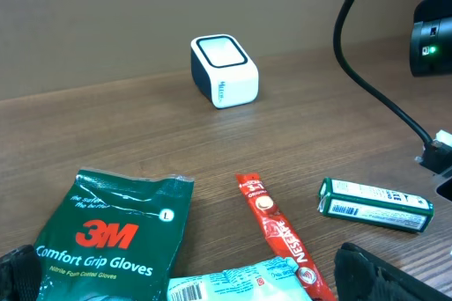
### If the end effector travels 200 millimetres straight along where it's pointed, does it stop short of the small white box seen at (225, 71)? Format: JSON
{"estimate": true}

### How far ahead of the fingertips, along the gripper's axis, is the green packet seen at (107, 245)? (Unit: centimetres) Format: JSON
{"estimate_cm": 12.2}

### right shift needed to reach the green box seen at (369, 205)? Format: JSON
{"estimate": true}

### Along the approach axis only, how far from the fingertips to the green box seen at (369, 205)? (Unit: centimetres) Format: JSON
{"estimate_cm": 16.0}

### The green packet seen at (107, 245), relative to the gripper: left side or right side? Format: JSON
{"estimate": "left"}

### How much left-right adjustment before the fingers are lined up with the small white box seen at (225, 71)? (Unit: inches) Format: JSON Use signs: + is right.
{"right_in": 2.2}

